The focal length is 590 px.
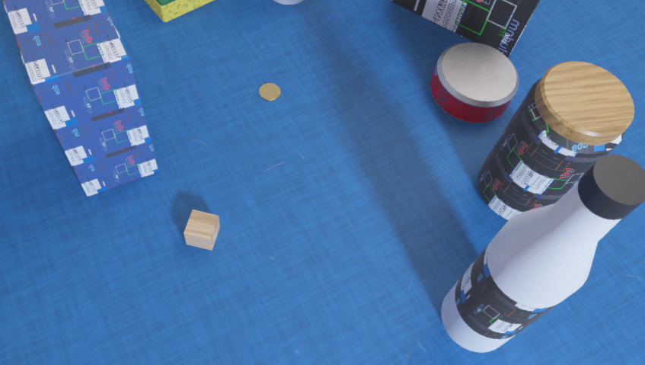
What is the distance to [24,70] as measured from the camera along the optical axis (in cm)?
58.1

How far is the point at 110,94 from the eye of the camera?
1.403 ft

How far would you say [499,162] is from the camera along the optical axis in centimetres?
51.0

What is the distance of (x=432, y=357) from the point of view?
477mm

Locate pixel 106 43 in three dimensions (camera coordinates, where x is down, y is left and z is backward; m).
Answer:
(-0.097, 0.151, -0.409)

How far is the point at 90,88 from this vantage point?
41.3 cm

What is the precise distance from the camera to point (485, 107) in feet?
1.893

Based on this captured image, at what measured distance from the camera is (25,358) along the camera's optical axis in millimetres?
446

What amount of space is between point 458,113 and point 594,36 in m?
0.227

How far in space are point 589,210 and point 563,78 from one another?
17.5 centimetres

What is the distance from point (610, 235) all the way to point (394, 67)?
272 mm

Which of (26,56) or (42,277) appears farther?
(42,277)

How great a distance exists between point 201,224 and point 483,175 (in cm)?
26.0

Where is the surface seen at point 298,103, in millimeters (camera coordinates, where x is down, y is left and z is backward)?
(-80, 24, -594)

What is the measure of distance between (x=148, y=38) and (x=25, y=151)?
0.172 m

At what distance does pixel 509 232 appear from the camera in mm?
374

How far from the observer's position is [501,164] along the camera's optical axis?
50.8 cm

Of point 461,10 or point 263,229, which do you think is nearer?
point 263,229

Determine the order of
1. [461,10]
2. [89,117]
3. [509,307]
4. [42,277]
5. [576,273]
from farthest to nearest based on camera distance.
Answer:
[461,10], [42,277], [89,117], [509,307], [576,273]

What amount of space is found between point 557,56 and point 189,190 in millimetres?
435

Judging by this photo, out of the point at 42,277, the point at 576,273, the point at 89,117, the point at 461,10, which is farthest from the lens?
the point at 461,10

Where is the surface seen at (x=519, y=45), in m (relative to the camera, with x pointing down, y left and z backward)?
(-0.156, -0.224, -0.667)

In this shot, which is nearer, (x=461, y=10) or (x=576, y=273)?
(x=576, y=273)
